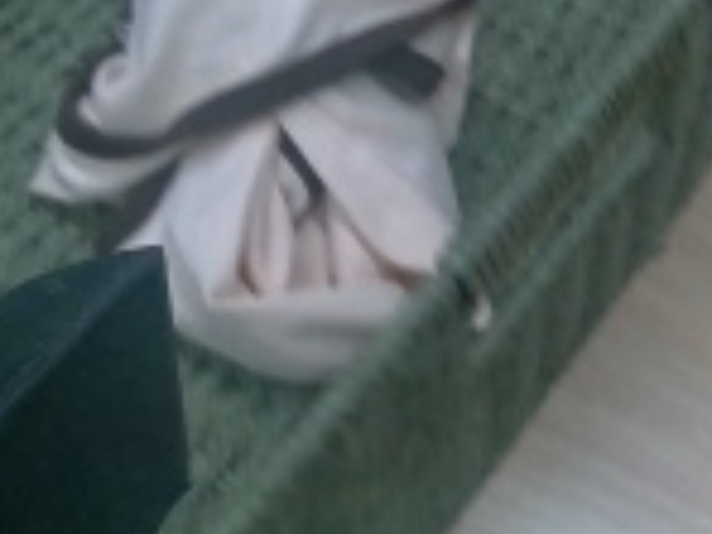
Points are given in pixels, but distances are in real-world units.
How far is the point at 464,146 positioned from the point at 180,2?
99mm

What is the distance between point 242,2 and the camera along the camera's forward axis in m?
0.28

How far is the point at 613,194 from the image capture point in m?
0.24

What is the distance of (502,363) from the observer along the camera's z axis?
9.29 inches

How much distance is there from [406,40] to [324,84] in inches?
1.08

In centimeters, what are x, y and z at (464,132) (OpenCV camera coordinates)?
(3.6, -4.4, 33.8)

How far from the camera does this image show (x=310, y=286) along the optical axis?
0.29 meters

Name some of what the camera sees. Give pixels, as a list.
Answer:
- green woven basket (680, 156)

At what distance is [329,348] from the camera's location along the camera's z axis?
27.8cm

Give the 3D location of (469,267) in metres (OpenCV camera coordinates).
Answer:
(0.020, 0.000, 0.185)

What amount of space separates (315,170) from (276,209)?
0.02 m

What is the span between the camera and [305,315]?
27.2cm

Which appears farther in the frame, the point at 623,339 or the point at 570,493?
the point at 623,339

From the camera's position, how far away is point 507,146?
1.098ft

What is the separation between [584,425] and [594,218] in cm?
7.7

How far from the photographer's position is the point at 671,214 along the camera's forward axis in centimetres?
30.8
